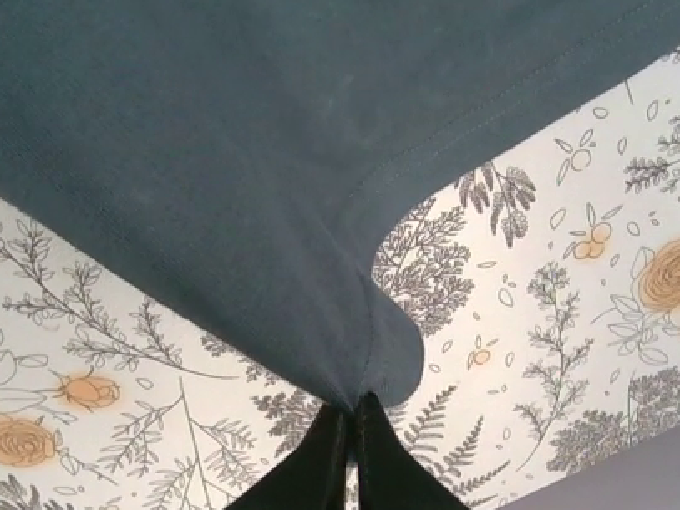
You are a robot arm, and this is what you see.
Operator: I'd like to know which is nearer the camera: the spot at pixel (40, 357) or the spot at pixel (532, 470). Reply in plain English.
Robot: the spot at pixel (40, 357)
Operator: Compute the depth of the spot at pixel (134, 301) in camera coordinates. Round it. Reply in plain English.
Robot: Estimated at 9 in.
Operator: How far into the scene is the spot at pixel (478, 10), counting from the camera? Round it. Reply in plain English.
Robot: The depth is 8 in.
Operator: Is the distance from the camera to the spot at pixel (679, 283) greater than the distance to the spot at pixel (577, 137)? Reply YES or NO.
Robot: YES
Operator: the depth at the spot at pixel (550, 181)? Round it. Reply in plain English.
Robot: 10 in.
